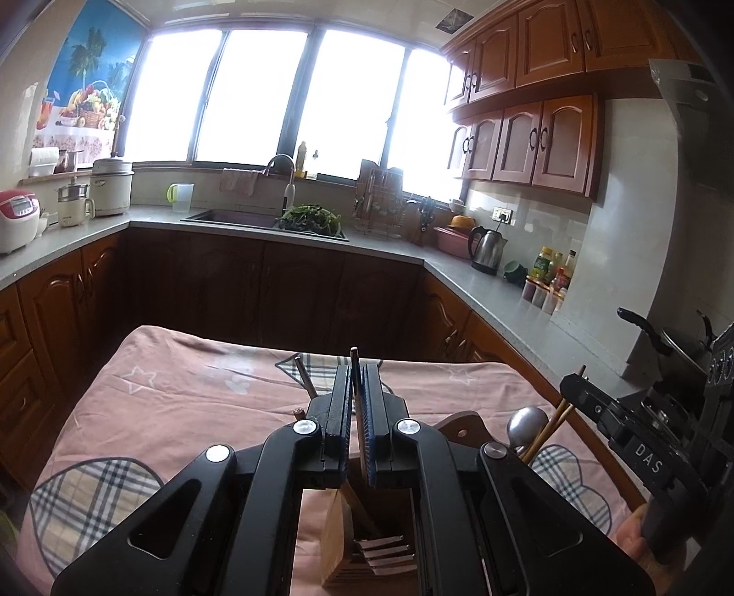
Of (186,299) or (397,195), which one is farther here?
(397,195)

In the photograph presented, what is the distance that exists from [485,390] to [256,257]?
101.7 centimetres

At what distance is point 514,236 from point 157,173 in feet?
7.344

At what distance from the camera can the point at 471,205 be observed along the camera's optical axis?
1.821 metres

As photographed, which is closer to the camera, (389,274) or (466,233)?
(389,274)

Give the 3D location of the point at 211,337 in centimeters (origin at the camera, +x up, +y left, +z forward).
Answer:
(-18.2, 70.4, 127.4)

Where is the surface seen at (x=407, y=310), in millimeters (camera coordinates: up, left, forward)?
(-47, -260, 1355)

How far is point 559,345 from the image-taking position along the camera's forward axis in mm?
638

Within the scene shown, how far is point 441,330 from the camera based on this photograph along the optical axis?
1.036 m

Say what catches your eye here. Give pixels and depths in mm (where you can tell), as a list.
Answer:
- wooden holder (335,541)
- fork (383,553)
- pink-clothed counter (184,404): 312 mm
- spoon (528,422): 176 mm

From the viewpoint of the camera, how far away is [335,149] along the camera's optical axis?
1.690 metres

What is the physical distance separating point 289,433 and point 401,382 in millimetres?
419

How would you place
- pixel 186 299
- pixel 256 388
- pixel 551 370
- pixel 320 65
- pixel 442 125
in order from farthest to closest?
pixel 442 125
pixel 320 65
pixel 186 299
pixel 551 370
pixel 256 388

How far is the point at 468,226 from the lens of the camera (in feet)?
5.165

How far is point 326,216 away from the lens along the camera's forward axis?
1.383 meters

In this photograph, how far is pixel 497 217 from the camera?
5.037 feet

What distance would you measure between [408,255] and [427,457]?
1250mm

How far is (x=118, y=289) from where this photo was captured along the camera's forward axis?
985mm
